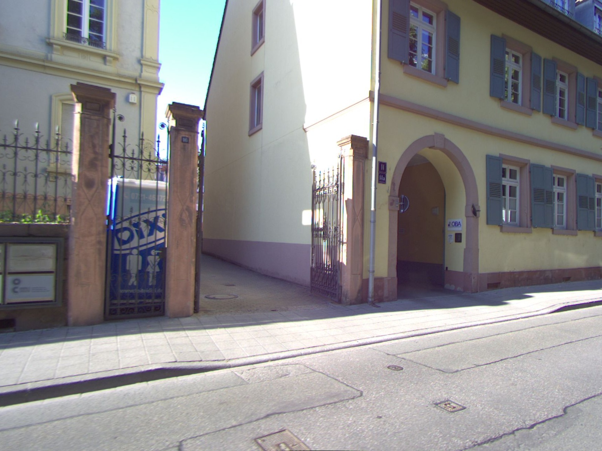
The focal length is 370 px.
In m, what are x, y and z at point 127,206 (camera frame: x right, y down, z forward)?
(-2.92, -0.31, 6.46)

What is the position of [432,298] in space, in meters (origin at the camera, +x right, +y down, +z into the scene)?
(3.03, 1.61, 8.31)

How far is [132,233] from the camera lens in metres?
6.54

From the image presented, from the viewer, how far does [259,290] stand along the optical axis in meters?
9.10

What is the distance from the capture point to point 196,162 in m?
6.77

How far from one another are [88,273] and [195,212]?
1833mm

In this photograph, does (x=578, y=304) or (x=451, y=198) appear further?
(x=451, y=198)

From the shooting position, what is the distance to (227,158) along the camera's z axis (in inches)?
679

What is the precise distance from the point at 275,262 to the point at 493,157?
23.9ft

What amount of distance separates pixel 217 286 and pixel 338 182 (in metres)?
4.03

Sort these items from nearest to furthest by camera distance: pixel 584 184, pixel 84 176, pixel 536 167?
1. pixel 84 176
2. pixel 536 167
3. pixel 584 184

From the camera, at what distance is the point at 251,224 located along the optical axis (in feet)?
47.0

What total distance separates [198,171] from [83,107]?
6.17 feet

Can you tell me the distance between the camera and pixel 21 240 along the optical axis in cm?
539

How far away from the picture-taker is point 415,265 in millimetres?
12511

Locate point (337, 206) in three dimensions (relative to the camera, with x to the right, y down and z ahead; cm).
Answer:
(80, -39, 807)

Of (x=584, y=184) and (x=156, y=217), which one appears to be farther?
(x=584, y=184)

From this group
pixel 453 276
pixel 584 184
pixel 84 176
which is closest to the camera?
pixel 84 176

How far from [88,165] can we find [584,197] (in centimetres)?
1479

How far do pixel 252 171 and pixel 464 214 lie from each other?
7.82m

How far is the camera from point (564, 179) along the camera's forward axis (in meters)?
12.4

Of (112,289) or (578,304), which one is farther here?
(578,304)

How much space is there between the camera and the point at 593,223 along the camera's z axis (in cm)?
1347
